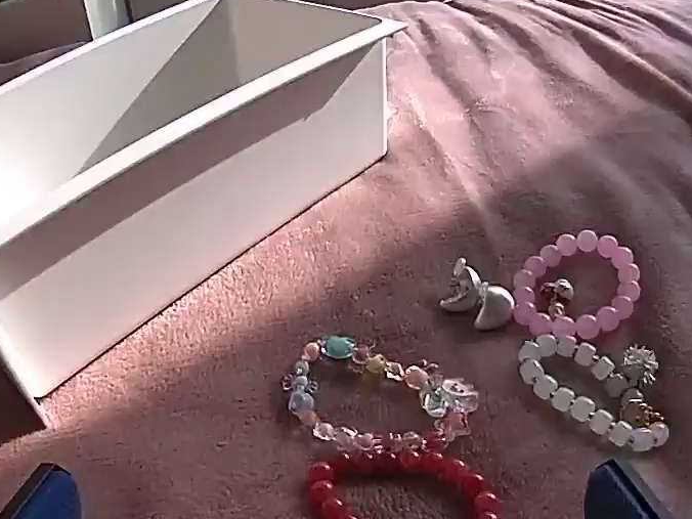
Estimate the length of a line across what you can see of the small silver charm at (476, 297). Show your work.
Actual size ~ 3.6 cm
Opposite edges: (451, 282), (511, 317)
Apparent size = sqrt((511 - 451)**2 + (317 - 282)**2) = 69 px
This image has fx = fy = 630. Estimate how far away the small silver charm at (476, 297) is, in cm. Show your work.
Depth = focal length * actual size / apparent size = 630 * 3.6 / 69 = 32.9 cm
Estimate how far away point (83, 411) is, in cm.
28.8
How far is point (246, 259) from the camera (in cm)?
36.0
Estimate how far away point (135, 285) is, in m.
0.315
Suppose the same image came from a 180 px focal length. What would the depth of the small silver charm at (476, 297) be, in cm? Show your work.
Depth = focal length * actual size / apparent size = 180 * 3.6 / 69 = 9.4 cm
